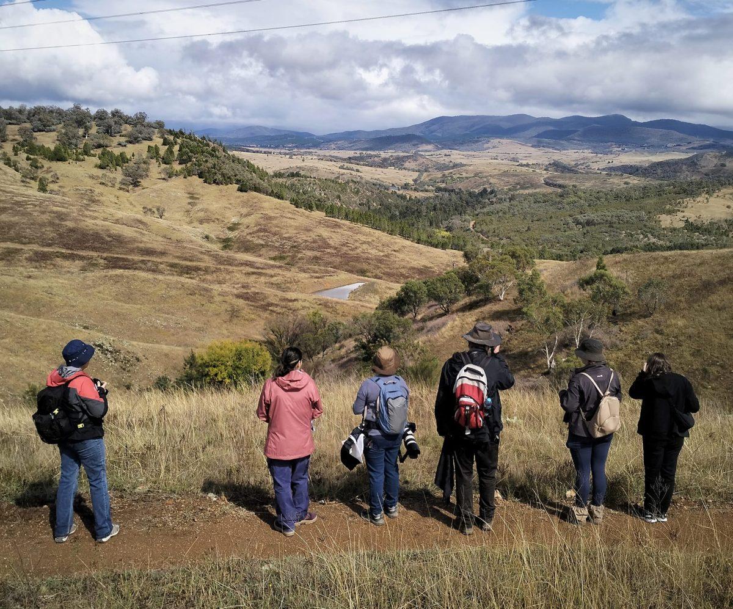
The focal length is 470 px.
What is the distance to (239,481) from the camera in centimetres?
505

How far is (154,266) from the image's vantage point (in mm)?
49344

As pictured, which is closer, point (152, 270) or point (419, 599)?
point (419, 599)

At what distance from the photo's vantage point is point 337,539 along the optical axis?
412 cm

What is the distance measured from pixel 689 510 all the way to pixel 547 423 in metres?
2.30

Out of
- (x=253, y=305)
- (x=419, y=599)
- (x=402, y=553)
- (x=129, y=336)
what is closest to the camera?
(x=419, y=599)

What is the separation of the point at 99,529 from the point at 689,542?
5.04 m

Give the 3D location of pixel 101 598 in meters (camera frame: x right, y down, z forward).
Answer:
(-1.71, 1.90, 2.99)

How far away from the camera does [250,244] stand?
75250 millimetres

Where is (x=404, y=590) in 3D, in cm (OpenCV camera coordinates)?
(23, 175, 285)

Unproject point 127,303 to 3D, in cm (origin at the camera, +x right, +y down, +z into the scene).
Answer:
(-1970, -10, 3841)

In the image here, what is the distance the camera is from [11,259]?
44.5m

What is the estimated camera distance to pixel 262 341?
36.7 m

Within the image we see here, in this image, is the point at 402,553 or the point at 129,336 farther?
the point at 129,336

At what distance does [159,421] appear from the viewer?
6672mm

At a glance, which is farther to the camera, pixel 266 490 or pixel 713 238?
pixel 713 238

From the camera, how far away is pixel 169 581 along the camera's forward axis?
325cm

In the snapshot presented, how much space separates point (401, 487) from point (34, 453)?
431 centimetres

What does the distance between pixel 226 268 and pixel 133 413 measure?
48834 millimetres

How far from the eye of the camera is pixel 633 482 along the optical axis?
5.01 m

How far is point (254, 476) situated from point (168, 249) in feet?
187

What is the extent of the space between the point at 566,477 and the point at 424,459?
1612 mm

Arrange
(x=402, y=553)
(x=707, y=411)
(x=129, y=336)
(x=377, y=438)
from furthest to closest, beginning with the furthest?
(x=129, y=336) > (x=707, y=411) > (x=377, y=438) > (x=402, y=553)
